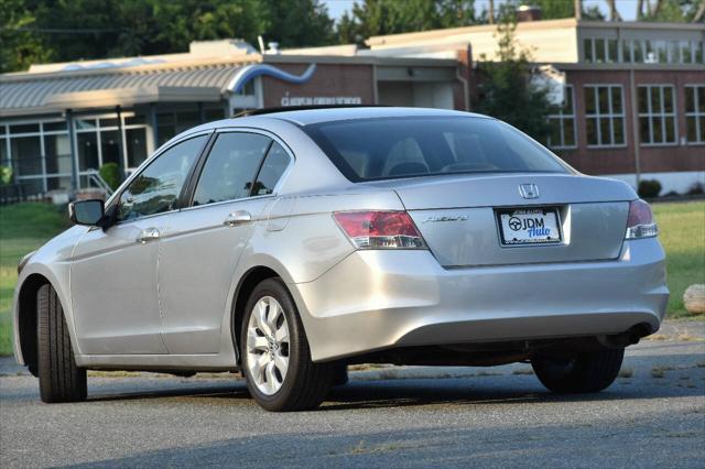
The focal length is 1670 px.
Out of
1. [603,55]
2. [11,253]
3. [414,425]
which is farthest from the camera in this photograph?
[603,55]

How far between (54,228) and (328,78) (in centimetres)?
1365

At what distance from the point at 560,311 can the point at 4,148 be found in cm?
5520

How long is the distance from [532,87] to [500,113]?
2.41 metres

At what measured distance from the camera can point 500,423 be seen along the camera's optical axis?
775cm

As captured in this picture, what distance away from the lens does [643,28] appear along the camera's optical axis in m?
75.3

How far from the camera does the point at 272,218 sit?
8633mm

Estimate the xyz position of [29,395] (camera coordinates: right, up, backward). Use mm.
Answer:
(-2155, -1076, -11125)

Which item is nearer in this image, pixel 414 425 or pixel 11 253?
pixel 414 425

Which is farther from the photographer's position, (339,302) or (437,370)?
(437,370)

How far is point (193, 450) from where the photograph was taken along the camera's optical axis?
290 inches

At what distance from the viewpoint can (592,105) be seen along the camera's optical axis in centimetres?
6619

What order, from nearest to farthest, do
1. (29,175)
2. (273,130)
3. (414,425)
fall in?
(414,425), (273,130), (29,175)

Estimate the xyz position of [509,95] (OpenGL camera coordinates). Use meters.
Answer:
(5.65, 5.02, -60.12)

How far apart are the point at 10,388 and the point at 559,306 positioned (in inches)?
198

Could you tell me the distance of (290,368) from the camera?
8406 mm

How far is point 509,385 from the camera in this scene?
9984mm

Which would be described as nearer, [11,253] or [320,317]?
[320,317]

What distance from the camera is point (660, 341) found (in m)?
12.7

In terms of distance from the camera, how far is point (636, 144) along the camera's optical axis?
219 feet

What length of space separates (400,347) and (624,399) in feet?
4.49

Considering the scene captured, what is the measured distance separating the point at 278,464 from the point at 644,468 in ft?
4.88

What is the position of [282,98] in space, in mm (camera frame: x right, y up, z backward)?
(-2255, 4386, -53812)
